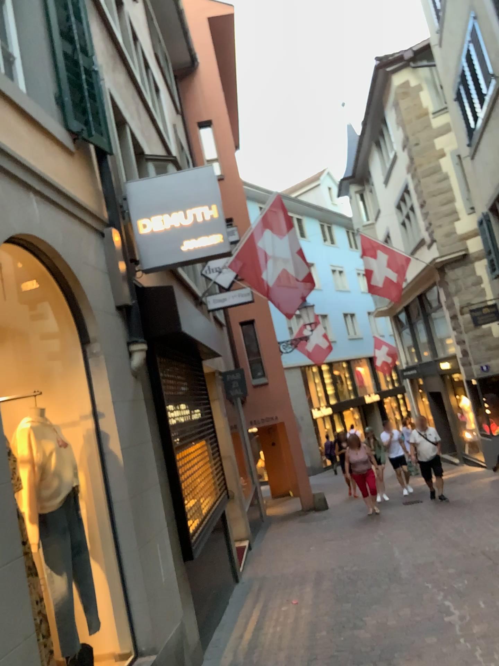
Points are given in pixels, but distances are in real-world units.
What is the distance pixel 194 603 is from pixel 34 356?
2570 millimetres

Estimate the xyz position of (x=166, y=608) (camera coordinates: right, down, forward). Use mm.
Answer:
(-560, 1932, 3803)

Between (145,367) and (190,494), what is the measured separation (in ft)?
4.24

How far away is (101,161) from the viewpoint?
4.46 meters

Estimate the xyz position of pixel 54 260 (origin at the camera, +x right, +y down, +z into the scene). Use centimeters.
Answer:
(-120, -41, 346)

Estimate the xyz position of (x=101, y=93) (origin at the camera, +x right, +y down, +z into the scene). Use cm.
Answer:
(-123, -195, 467)

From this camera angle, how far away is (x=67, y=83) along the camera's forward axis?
4.20m

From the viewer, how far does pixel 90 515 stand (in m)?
3.49

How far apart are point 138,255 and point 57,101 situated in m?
1.34

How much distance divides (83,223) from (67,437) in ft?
4.82

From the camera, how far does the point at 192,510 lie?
16.0 feet

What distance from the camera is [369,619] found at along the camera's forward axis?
457 cm

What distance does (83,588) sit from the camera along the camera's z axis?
130 inches

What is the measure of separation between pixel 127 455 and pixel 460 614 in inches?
113

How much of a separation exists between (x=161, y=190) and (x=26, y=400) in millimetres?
2175

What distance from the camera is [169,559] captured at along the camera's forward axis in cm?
389

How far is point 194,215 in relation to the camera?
4.86 metres

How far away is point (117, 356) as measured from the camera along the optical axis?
4.03 metres
